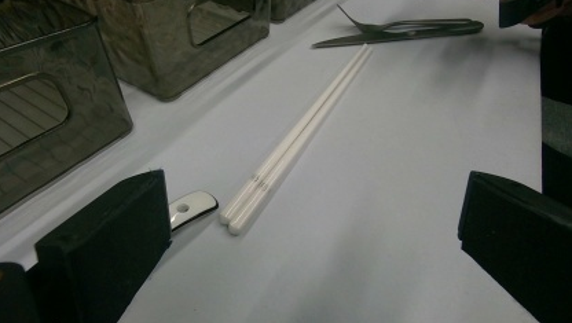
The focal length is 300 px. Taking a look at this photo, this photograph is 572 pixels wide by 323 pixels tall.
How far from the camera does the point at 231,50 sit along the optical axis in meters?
0.27

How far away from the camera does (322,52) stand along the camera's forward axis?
0.30 m

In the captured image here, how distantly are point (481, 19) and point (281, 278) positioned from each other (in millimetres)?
423

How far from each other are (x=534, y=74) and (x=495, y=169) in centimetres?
16.8

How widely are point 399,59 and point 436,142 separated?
0.12 metres

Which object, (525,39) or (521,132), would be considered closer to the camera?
(521,132)

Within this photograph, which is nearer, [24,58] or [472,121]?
[24,58]

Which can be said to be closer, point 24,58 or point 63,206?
point 24,58

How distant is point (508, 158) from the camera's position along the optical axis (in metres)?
0.21

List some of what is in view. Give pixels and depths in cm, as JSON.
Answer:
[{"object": "chopsticks", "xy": [299, 136], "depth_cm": 21.5}, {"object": "spoon handle", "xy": [191, 208], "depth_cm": 16.7}]

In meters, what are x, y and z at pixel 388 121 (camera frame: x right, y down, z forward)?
(0.080, -0.031, 0.233)

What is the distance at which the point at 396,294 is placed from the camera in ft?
0.47

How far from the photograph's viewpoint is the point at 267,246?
15.8cm

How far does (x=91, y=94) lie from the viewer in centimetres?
17.1

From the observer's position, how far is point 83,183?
17.9 cm

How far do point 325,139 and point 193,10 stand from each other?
13.1cm

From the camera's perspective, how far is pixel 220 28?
12.42 inches

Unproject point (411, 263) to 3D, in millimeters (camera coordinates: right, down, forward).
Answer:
(66, 53, 156)
